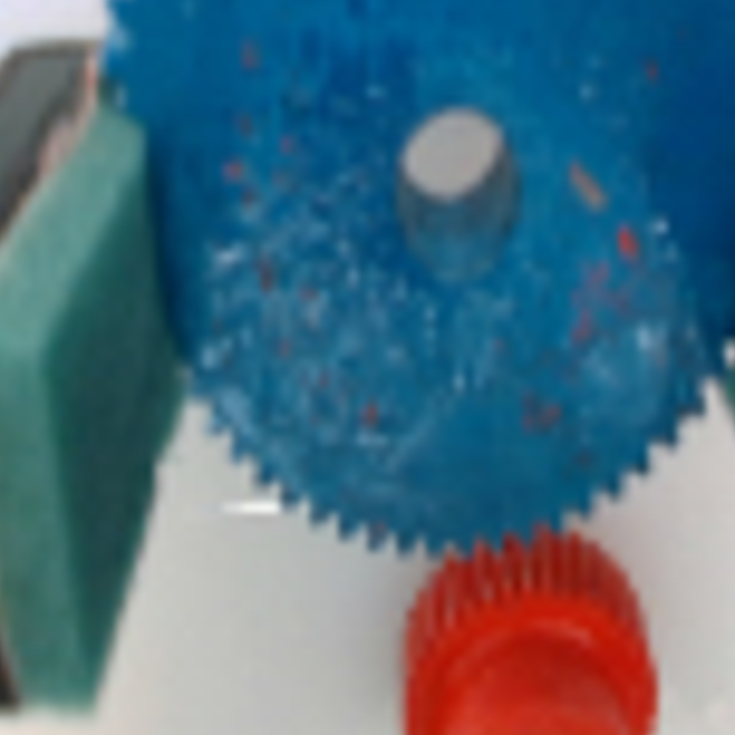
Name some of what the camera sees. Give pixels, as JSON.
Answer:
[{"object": "blue gear", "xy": [420, 275]}]

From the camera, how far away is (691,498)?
312mm

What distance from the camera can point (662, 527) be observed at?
1.036ft

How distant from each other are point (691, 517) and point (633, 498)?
0.034 m

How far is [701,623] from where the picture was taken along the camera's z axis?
1.096 feet

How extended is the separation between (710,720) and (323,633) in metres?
0.224

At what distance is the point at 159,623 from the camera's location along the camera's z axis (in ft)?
1.089

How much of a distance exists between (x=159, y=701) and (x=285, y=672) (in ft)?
0.238

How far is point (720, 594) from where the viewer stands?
12.96 inches

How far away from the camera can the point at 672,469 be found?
30.7 cm

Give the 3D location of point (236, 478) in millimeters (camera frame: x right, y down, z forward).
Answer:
(-56, 48, 307)

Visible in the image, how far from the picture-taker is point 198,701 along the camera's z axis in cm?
34.7

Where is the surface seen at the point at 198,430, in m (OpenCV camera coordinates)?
(-0.071, 0.026, 0.299)

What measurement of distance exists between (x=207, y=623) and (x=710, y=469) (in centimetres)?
24.7

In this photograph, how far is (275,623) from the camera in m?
0.330
